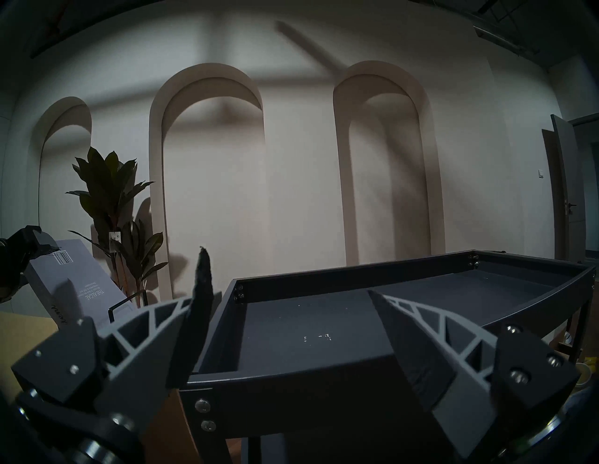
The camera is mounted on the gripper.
depth of the surface at (378, 102) 1.77m
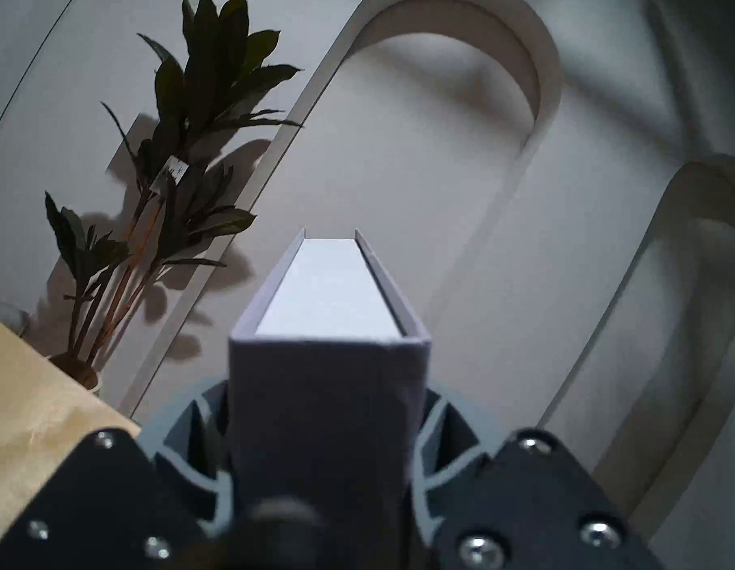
depth of the surface at (480, 172) 1.51m
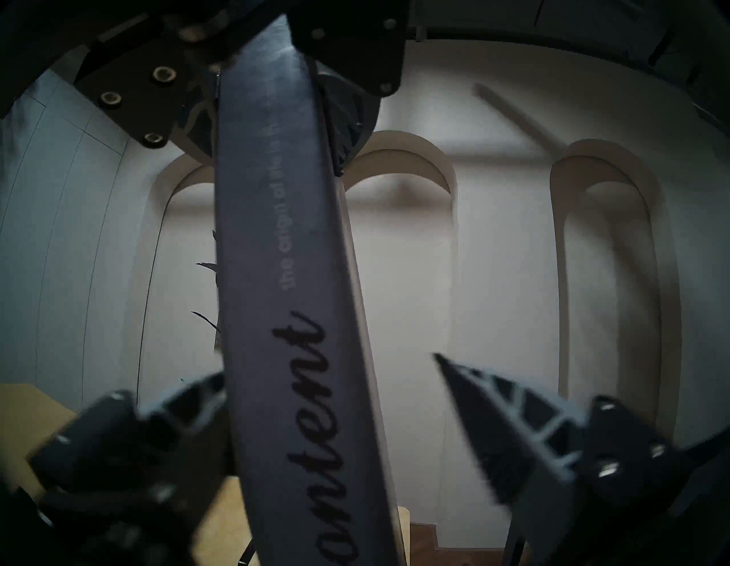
depth of the surface at (538, 173) 1.38m
